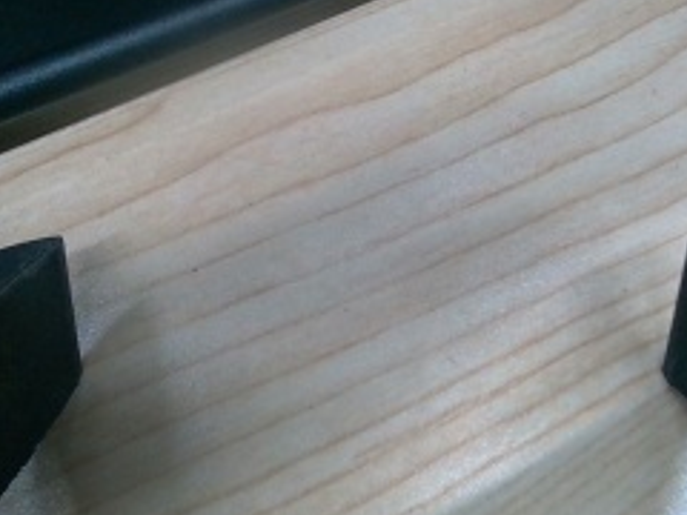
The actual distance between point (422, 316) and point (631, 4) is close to 3.4 in.
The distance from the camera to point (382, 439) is 4.7 in.
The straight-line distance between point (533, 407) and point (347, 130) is 2.6 in.
